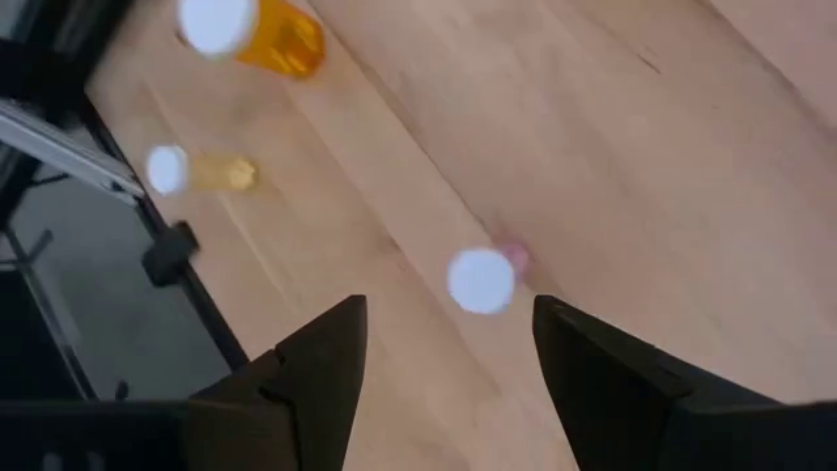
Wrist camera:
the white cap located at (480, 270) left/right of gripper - right
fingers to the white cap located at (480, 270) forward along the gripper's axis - 0.056m
